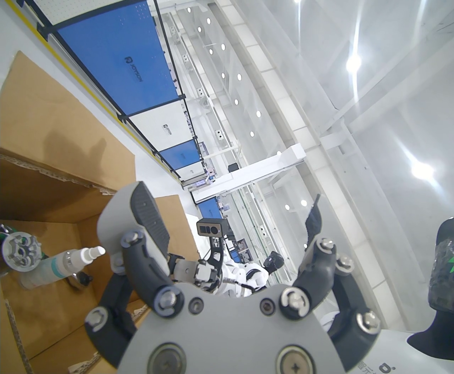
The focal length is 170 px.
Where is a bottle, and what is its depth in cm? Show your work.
Pixel: (52, 269)
Endpoints: (57, 254), (66, 277)
Size in pixels = √((66 − 57)² + (277 − 254)²) = 25 px
Physical size ≈ 3.7 cm
Depth = focal length × physical size ÷ size in pixels = 170 × 3.7 ÷ 25 = 25.2 cm
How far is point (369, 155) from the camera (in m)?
4.003
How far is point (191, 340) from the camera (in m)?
0.051
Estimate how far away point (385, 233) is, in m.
4.270
